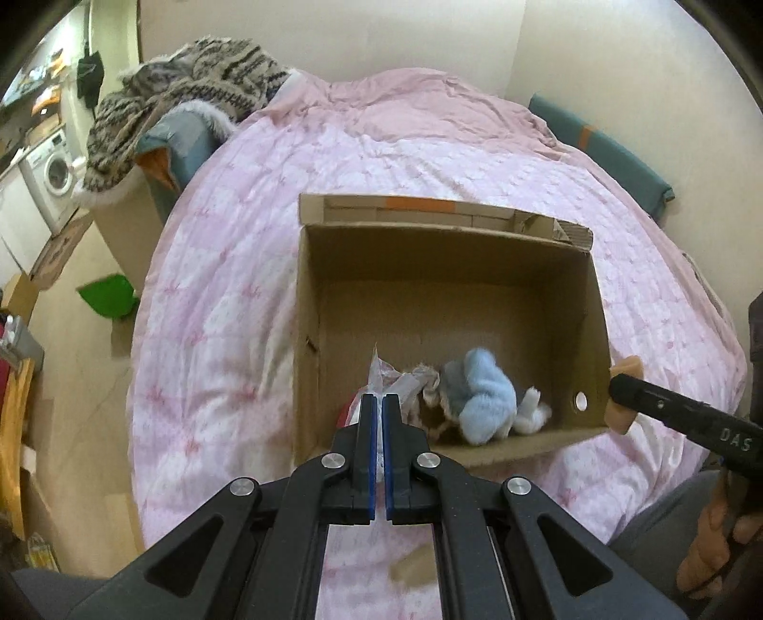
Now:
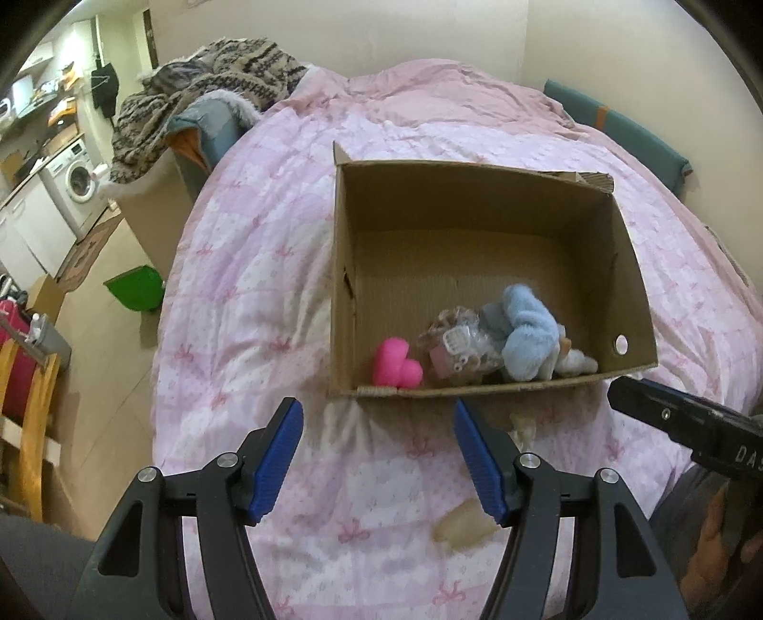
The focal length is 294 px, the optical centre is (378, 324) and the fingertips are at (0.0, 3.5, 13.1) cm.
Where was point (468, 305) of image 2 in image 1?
[431, 362]
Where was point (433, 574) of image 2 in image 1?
[392, 607]
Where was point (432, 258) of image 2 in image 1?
[398, 310]
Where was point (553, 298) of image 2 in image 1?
[519, 350]
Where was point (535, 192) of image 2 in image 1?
[508, 249]
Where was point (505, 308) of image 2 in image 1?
[466, 373]
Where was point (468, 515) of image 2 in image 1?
[422, 559]
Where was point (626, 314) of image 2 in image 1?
[588, 372]
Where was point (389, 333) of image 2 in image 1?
[353, 387]
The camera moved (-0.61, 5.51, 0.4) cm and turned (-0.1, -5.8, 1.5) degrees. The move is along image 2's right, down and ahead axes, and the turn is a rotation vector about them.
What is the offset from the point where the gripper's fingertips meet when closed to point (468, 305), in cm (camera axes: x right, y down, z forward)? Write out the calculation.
In image 1: (431, 362)
Lens distortion: small
With the camera's turn undone = (431, 362) rotated by (0.1, 5.8, -1.5) degrees = (463, 361)
Shift in y = 361 - 305 = 56 px
Pixels from centre = 361 - 324 = 37 px
Depth = (focal length · move down - pixels from centre · move ahead) / shift = (294 · 5.51 - 37 · 0.4) / 56 = (1619.94 - 14.8) / 56 = 1605.14 / 56 = 28.7 cm
Right of the camera ≈ 9.1 cm
Down from the camera ≈ -1.9 cm
From the fingertips = (right, down, depth) - fingertips = (9.1, -1.9, 28.7) - (0.0, 3.5, 13.1) = (9.1, -5.4, 15.6) cm
Would the fingertips close on that exact spot? no
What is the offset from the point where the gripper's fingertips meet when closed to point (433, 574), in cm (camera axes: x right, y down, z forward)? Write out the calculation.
In image 1: (392, 607)
Lens distortion: too large to triangulate
Depth ≈ 16.0 cm
Right of the camera ≈ 4.2 cm
Down from the camera ≈ 19.1 cm
From the fingertips = (right, down, depth) - fingertips = (4.2, 19.1, 16.0) - (0.0, 3.5, 13.1) = (4.2, 15.6, 2.9) cm
Would the fingertips close on that exact spot? no
